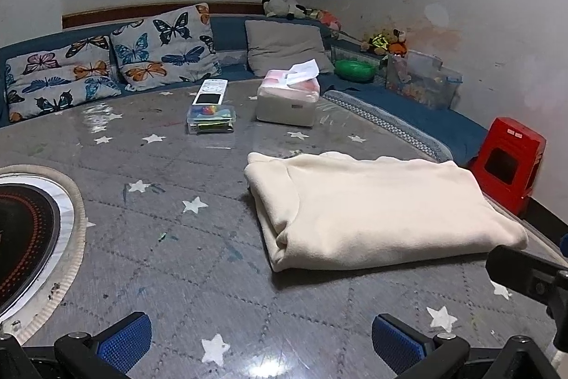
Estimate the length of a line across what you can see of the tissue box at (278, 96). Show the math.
Physical size ~ 8.6 cm
Edges: (257, 93), (317, 103)
Size in pixels = sqrt((317 - 257)**2 + (103 - 93)**2) = 61 px
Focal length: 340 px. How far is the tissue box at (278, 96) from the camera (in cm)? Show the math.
Distance from the camera = focal length * physical size / size in pixels = 340 * 8.6 / 61 = 47.9 cm
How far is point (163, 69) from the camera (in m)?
1.727
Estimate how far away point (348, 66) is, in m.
2.005
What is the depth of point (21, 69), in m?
1.339
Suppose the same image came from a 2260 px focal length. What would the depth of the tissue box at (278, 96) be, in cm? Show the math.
Distance from the camera = focal length * physical size / size in pixels = 2260 * 8.6 / 61 = 318.6 cm
